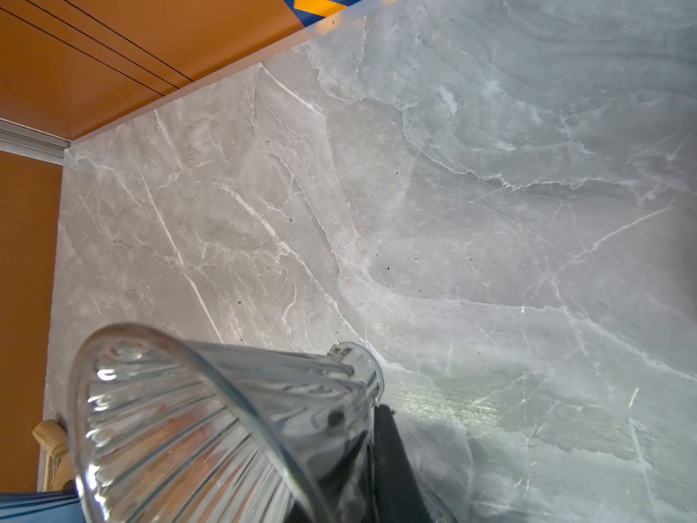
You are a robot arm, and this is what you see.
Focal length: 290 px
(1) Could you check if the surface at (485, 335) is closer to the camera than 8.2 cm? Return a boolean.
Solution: False
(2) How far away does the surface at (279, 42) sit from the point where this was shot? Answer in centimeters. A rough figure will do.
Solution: Around 34 cm
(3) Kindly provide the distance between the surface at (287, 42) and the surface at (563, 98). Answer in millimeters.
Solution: Around 282 mm
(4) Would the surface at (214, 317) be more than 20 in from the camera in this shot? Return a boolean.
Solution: False
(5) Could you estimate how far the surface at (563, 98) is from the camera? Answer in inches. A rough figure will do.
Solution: Around 7 in
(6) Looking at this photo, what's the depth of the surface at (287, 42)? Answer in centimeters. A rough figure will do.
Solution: Around 32 cm
